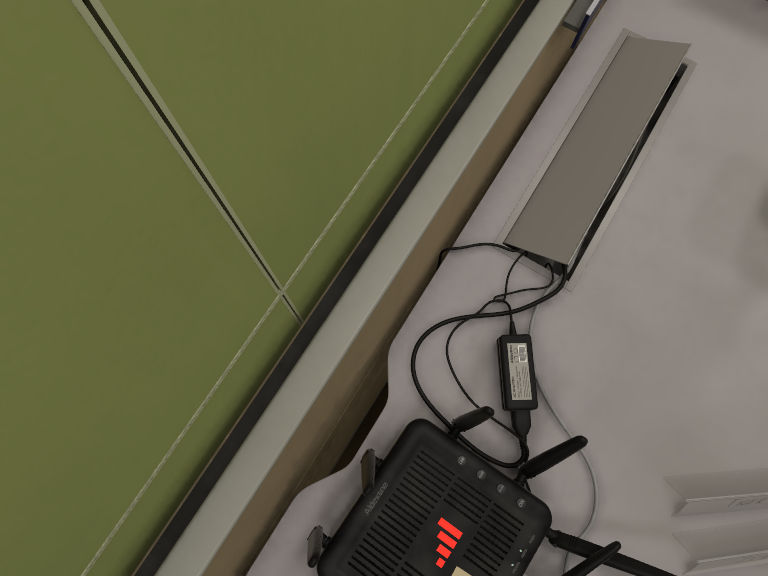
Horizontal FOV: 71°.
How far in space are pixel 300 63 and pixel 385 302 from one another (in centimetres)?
32.0

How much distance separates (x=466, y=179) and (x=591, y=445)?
36.8 centimetres

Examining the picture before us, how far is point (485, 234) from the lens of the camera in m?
0.752

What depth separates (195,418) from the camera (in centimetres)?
36.5

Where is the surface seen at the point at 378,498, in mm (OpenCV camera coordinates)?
(-6, 233, 598)

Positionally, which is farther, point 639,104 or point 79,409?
point 639,104

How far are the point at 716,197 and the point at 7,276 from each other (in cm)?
85.4

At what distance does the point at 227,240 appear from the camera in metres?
0.268

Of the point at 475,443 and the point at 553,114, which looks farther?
the point at 553,114

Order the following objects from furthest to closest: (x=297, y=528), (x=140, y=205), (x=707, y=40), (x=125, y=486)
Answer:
(x=707, y=40) → (x=297, y=528) → (x=125, y=486) → (x=140, y=205)

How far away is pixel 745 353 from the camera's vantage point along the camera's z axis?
708 millimetres

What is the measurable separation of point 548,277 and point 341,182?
442 mm

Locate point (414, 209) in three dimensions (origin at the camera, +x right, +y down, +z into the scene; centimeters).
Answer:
(2.8, -7.2, 49.3)

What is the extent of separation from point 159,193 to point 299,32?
0.293 ft

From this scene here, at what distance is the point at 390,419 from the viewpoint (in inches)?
26.87

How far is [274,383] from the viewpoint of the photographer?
0.457 m

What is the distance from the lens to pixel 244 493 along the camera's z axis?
0.426 metres

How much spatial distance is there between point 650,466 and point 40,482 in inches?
26.01

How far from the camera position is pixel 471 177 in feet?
2.029

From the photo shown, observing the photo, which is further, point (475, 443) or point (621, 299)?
point (621, 299)

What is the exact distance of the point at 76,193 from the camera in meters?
0.162

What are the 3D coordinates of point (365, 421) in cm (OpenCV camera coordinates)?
(-4.8, 34.8, 141.0)

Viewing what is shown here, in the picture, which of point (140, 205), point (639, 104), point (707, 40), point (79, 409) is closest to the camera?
point (140, 205)
